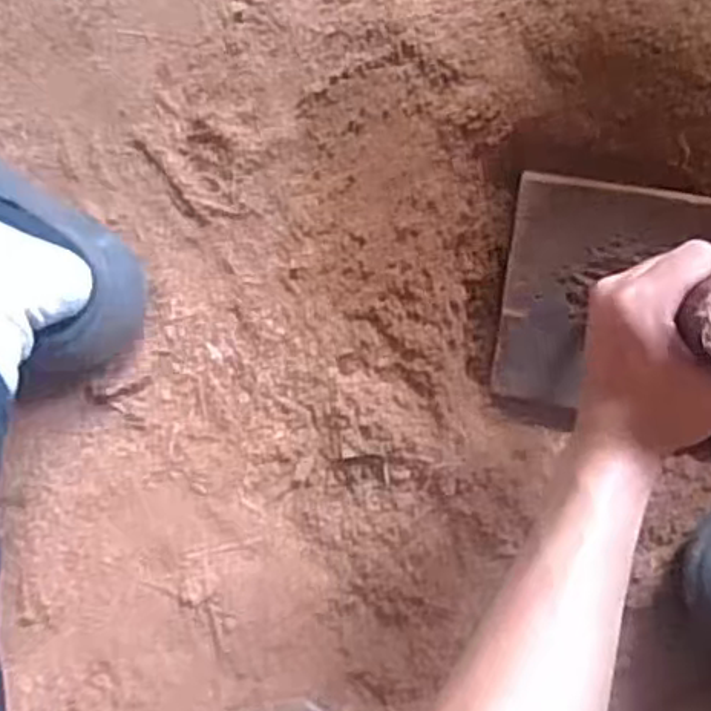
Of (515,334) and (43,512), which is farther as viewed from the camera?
(43,512)

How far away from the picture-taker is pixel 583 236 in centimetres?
53.1

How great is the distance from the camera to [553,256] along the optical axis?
1.763ft

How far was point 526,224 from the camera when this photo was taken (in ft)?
1.755

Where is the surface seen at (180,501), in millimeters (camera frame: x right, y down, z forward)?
(-112, 92, 627)

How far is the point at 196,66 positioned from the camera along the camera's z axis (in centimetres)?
60.2

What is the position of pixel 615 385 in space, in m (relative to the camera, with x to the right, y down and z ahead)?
(0.116, 0.013, 0.397)

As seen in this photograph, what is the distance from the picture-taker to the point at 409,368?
57.3cm

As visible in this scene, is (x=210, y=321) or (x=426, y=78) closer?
(x=426, y=78)

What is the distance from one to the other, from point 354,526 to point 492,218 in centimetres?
22.0

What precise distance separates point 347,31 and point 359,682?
428 mm

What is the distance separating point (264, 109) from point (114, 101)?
104mm

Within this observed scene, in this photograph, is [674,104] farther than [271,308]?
No

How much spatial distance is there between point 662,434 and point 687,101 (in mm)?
256

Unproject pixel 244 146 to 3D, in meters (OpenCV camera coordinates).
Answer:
(-0.072, -0.139, 0.595)

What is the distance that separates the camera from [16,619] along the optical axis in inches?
25.26

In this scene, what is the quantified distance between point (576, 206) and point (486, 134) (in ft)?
0.241

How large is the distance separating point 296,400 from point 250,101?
0.199 meters

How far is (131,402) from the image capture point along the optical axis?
0.625 m

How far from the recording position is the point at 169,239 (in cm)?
61.7

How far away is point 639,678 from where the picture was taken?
0.603 m
